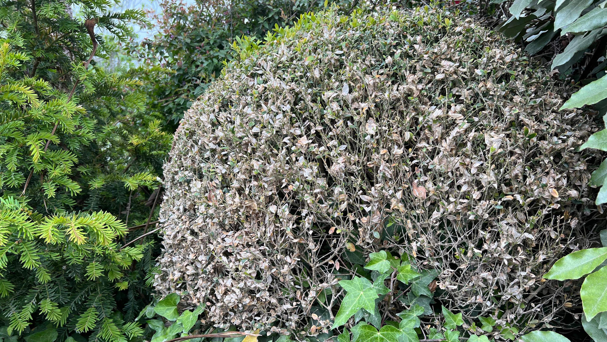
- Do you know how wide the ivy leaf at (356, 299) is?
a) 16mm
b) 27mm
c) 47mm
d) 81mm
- d)
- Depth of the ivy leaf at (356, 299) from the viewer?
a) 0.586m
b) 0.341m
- a)
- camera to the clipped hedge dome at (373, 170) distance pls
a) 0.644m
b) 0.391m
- a)
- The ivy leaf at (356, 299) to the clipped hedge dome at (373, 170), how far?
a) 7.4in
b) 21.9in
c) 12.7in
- a)
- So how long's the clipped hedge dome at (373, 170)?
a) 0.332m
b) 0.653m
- b)
